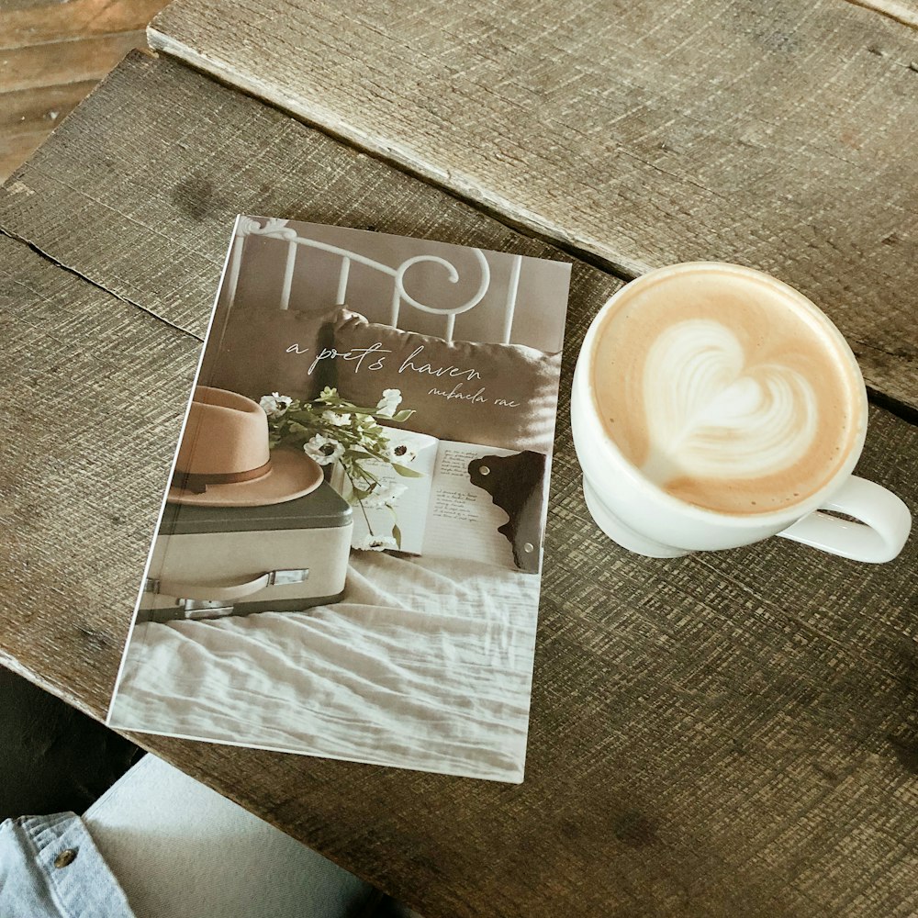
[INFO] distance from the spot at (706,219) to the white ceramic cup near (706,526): 17.6cm
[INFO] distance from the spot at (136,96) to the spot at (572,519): 28.4cm
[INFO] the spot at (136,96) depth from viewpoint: 52.4cm
